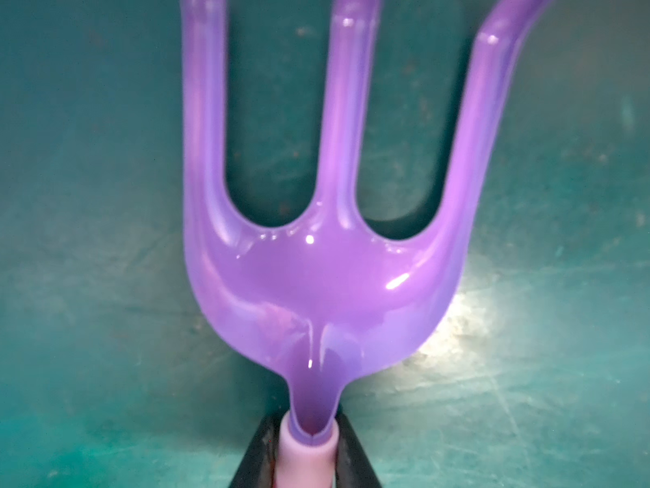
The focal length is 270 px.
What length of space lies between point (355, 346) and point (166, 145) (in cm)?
6.7

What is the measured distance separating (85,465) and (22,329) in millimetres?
55

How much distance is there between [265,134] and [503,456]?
128mm

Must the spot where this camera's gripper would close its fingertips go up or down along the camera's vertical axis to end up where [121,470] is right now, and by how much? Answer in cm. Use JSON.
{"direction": "down", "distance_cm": 2.6}

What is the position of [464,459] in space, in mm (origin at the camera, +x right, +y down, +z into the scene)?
(50, 73, 99)

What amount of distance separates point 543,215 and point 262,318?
7.7 centimetres

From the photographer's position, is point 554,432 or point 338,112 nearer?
point 338,112

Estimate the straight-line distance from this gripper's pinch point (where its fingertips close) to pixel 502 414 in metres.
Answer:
0.066

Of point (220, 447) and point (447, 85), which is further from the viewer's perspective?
point (220, 447)

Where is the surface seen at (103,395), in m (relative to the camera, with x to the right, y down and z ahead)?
(-0.074, 0.047, 0.084)

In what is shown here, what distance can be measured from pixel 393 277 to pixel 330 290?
0.054 feet

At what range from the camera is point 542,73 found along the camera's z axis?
66mm

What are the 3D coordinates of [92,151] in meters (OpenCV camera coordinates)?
(-0.058, -0.022, 0.064)

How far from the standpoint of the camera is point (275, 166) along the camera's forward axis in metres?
0.068

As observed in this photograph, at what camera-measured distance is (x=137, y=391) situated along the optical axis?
0.278ft

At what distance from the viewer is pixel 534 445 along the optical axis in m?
0.099

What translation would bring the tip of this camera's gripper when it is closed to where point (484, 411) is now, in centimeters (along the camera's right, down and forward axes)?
(6.0, -0.1, 0.0)

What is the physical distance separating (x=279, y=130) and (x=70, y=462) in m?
0.134

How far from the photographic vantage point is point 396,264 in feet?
0.230

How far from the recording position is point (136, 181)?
0.220 ft

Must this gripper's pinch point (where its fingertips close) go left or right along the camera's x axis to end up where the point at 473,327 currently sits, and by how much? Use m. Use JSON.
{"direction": "right", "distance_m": 0.051}

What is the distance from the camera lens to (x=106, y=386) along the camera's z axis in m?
0.084

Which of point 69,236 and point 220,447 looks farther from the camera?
point 220,447

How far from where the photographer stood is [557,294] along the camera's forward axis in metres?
0.082

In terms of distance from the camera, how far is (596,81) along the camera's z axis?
0.068 m
